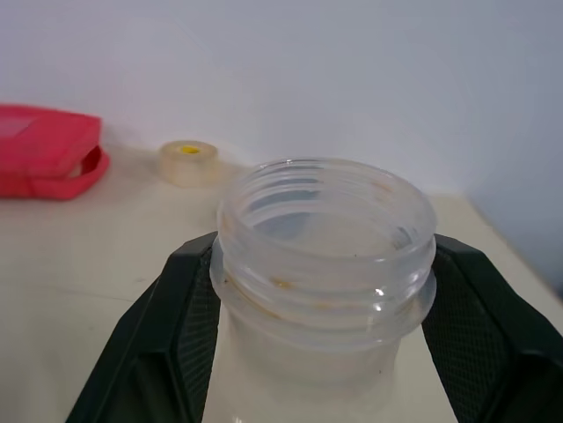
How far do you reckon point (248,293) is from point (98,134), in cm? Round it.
59cm
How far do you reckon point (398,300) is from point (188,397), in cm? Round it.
5cm
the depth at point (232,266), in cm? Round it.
7cm
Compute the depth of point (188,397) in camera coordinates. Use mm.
63mm
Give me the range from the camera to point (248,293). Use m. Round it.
0.07m
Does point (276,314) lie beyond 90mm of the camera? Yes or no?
No
